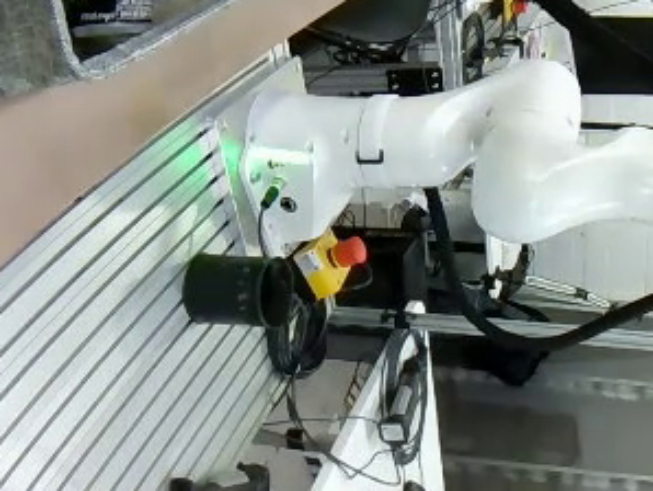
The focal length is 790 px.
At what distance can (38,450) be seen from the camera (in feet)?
2.185

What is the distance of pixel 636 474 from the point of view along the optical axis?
10.231 feet

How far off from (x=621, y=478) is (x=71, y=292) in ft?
9.807

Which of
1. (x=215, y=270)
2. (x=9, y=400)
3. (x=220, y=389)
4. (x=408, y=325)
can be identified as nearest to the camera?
(x=9, y=400)

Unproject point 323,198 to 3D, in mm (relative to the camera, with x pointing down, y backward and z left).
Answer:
(-59, -989, 5)

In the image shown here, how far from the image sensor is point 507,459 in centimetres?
340.7

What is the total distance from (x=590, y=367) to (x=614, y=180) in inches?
126.40

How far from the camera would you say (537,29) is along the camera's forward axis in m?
2.622

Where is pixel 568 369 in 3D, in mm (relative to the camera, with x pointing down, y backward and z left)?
(608, -3789, -1202)

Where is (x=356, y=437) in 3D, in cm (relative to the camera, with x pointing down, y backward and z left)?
(27.3, -111.3, -4.0)

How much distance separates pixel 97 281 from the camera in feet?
2.460

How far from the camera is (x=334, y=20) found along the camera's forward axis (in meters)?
1.516

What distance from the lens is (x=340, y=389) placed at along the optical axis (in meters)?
1.188

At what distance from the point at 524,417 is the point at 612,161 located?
9.871ft

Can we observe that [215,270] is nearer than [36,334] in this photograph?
No

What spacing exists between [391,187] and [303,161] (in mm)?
110

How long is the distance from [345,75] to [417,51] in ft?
0.732

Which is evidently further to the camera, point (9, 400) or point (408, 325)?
point (408, 325)

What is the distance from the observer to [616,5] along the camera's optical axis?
2705 millimetres

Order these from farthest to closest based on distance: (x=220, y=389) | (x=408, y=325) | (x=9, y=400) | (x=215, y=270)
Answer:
(x=408, y=325) > (x=220, y=389) > (x=215, y=270) > (x=9, y=400)

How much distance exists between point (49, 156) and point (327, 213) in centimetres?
56.7

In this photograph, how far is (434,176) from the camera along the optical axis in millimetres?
915
